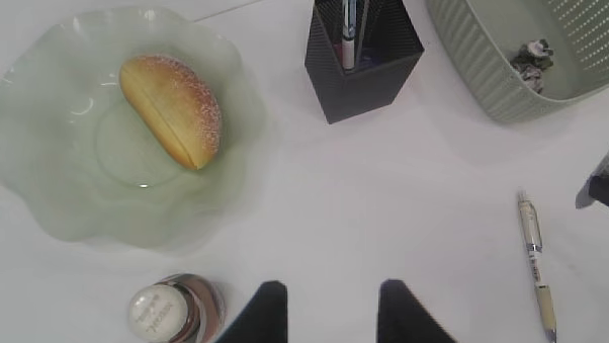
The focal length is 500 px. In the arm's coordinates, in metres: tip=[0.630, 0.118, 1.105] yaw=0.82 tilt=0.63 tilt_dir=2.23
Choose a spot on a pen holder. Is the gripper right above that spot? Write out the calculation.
Pen holder: pixel (347, 93)
Where the gripper would land: (283, 312)
Error right in the picture ~ 0.046 m
Error up in the picture ~ 0.182 m
Picture right, in the arm's axes = (cos(yaw), sin(yaw)) = (cos(0.82), sin(0.82)) = (0.682, 0.731)
Picture up, in the arm's axes = (-sin(yaw), cos(yaw)) = (-0.731, 0.682)
Move = error right * picture right + error up * picture up = 0.046 * (0.682, 0.731) + 0.182 * (-0.731, 0.682) = (-0.102, 0.158) m
Target = tip + move = (0.630, 0.118) + (-0.102, 0.158) = (0.528, 0.276) m
Distance to move = sqrt((-0.102)**2 + 0.158**2) = 0.188 m
Lined up (within 0.02 m)? 0.188 >= 0.02, so no
